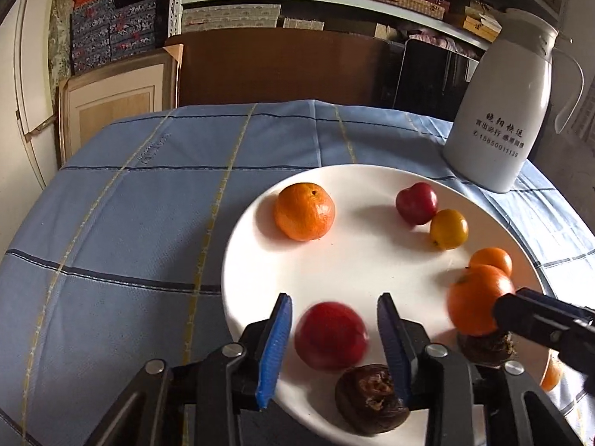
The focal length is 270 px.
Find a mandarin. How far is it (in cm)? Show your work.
Pixel: (305, 210)
Endpoints: (272, 212), (335, 212)
Span in the image = 335 - 272 = 63 px
True span ≈ 4.7 cm
Distance from the camera = focal length × true span / span in the image = 270 × 4.7 / 63 = 20.1 cm
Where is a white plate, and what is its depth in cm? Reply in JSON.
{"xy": [338, 184], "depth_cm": 24.8}
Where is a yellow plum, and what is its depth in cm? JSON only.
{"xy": [448, 229], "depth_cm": 21.4}
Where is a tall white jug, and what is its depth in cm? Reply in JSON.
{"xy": [501, 124], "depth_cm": 29.5}
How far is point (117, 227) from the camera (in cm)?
19.3
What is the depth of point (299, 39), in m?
0.799
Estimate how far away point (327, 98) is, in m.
0.973
